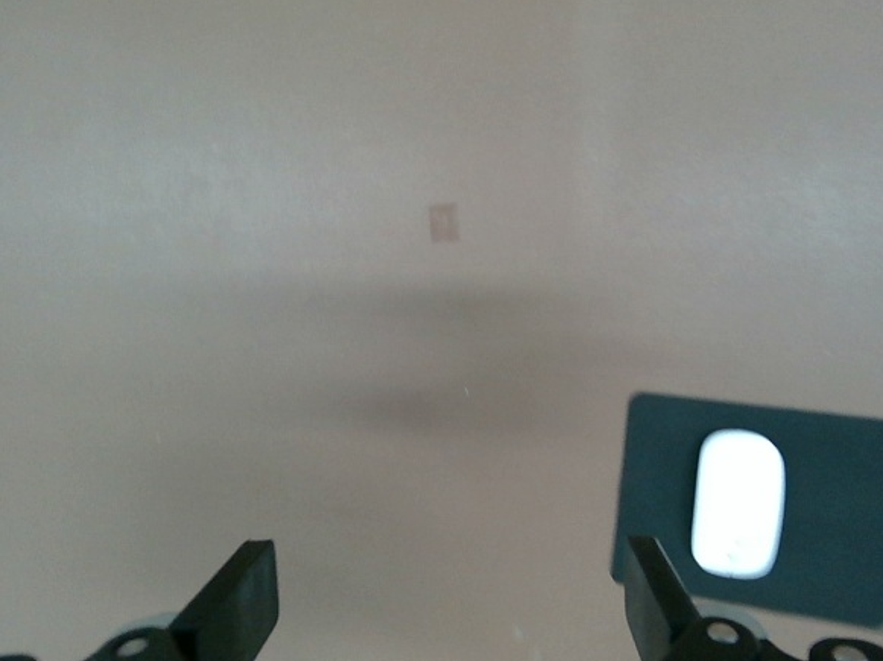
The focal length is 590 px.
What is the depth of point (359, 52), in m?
0.454
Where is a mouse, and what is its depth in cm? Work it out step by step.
Location: (740, 474)
Endpoints: (695, 500), (783, 507)
Apparent span = √((783 − 695)² + (507 − 500)²) = 88 px
Real span ≈ 6.2 cm
Distance from the camera = focal length × real span ÷ apparent span = 590 × 6.2 ÷ 88 = 41.6 cm
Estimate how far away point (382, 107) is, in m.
0.457
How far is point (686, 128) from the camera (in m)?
0.413
